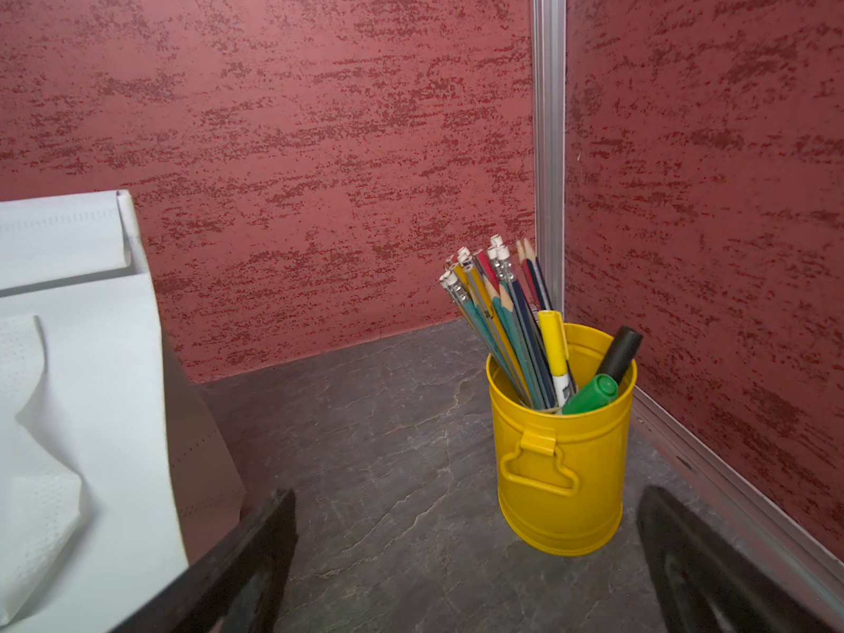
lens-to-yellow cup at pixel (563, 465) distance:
0.201 m.
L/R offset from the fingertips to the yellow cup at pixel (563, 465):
0.056 m right.
